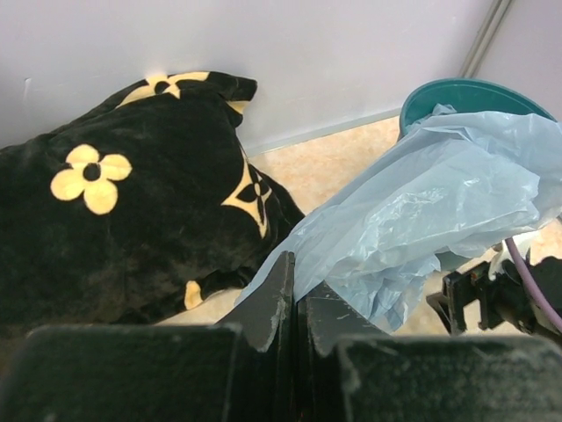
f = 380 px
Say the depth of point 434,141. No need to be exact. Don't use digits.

six inches

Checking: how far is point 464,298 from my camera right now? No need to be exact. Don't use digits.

eighteen inches

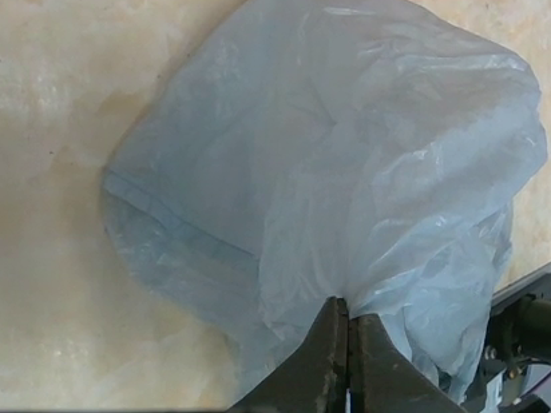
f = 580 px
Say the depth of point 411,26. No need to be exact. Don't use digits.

nine inches

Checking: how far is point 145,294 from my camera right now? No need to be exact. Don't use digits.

ten inches

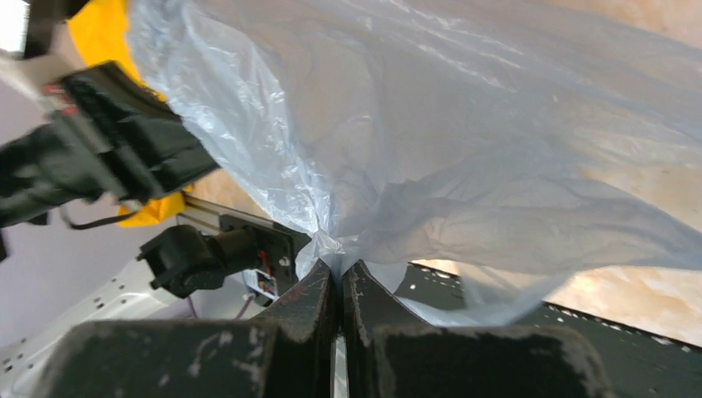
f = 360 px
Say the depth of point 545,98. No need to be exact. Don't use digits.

nine inches

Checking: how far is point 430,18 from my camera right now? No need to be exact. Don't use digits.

ten inches

